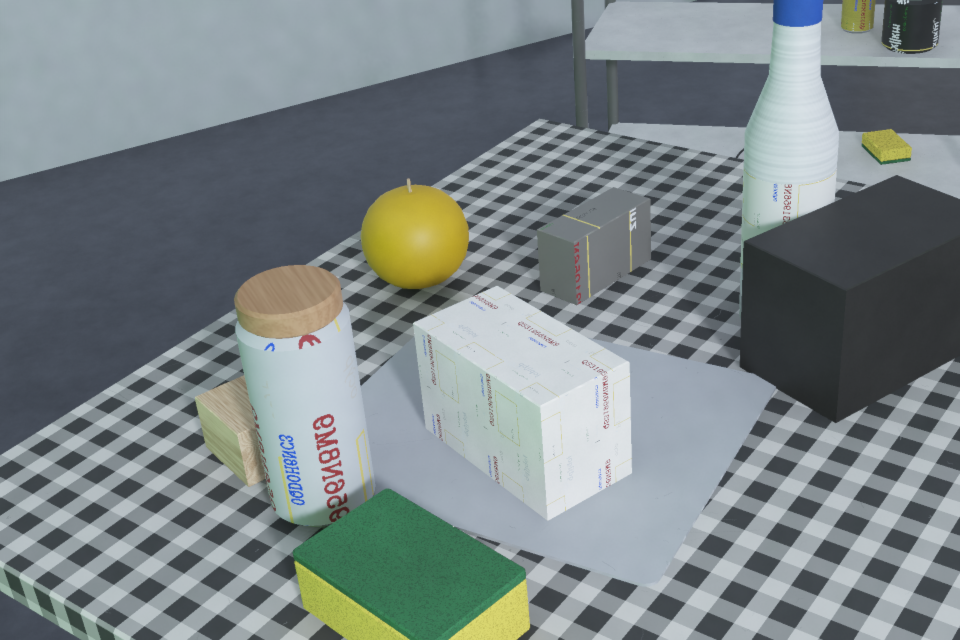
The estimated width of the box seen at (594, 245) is 2.5 inches.
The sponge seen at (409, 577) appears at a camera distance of 25.3 inches.
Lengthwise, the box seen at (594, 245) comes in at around 3.8 inches.
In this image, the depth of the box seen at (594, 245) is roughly 36.6 inches.
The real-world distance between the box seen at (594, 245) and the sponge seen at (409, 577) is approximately 14.2 inches.
